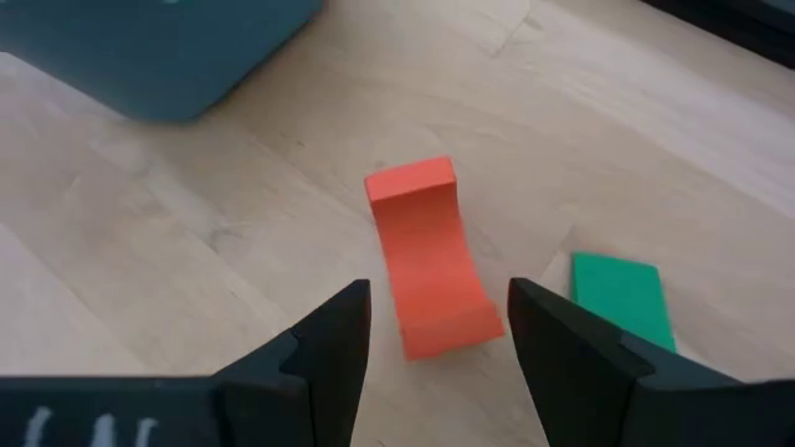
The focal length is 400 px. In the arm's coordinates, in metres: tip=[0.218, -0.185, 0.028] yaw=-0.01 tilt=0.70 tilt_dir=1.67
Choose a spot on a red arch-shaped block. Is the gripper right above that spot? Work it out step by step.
Red arch-shaped block: pixel (427, 253)
Where the gripper would land: (437, 304)
Gap right in the image ≈ -0.003 m
Gap up in the image ≈ 0.018 m
Image right, in the arm's axes = (cos(yaw), sin(yaw)) = (cos(-0.01), sin(-0.01)) = (1.000, -0.010)
Image up, in the arm's axes = (-sin(yaw), cos(yaw)) = (0.010, 1.000)
Move = gap right × image right + gap up × image up = -0.003 × (1.000, -0.010) + 0.018 × (0.010, 1.000) = (-0.003, 0.018) m
Target = tip + move = (0.218, -0.185) + (-0.003, 0.018) = (0.215, -0.167) m
Distance to move = √((-0.003)² + 0.018²) = 0.018 m
Lined up (within 0.02 m)? 0.018 < 0.02, so yes
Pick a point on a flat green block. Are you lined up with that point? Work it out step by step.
Flat green block: pixel (622, 298)
Where the gripper would land: (437, 304)
Gap right in the image ≈ 0.062 m
Gap up in the image ≈ 0.004 m
Image right, in the arm's axes = (cos(yaw), sin(yaw)) = (cos(-0.01), sin(-0.01)) = (1.000, -0.010)
Image up, in the arm's axes = (-sin(yaw), cos(yaw)) = (0.010, 1.000)
Move = gap right × image right + gap up × image up = 0.062 × (1.000, -0.010) + 0.004 × (0.010, 1.000) = (0.062, 0.003) m
Target = tip + move = (0.218, -0.185) + (0.062, 0.003) = (0.280, -0.182) m
Distance to move = √(0.062² + 0.003²) = 0.062 m
Lined up (within 0.02 m)? 0.062 ≥ 0.02, so no
